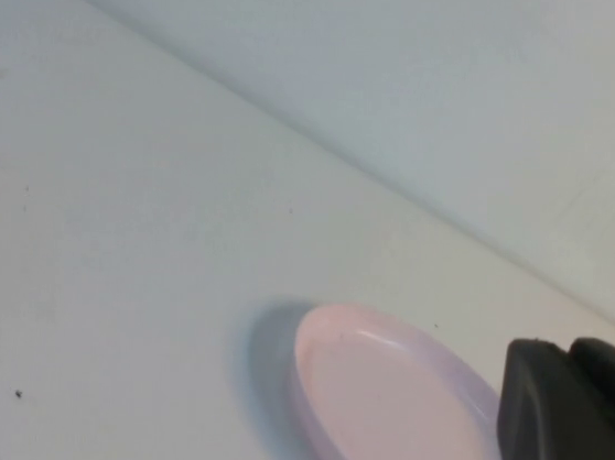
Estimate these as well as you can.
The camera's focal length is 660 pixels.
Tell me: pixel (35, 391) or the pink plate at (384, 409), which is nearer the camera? pixel (35, 391)
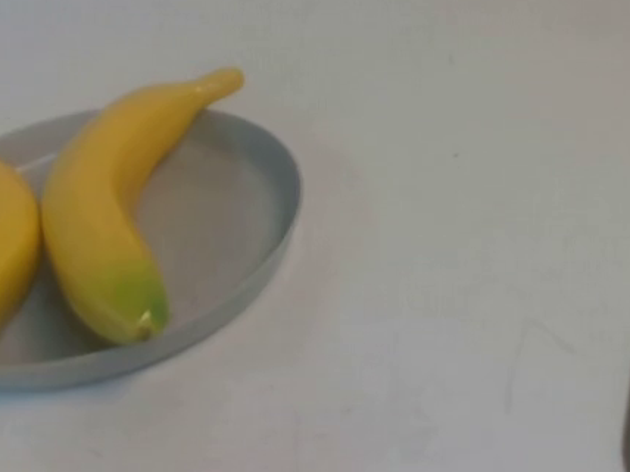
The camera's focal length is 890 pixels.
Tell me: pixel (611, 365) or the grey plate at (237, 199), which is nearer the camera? pixel (611, 365)
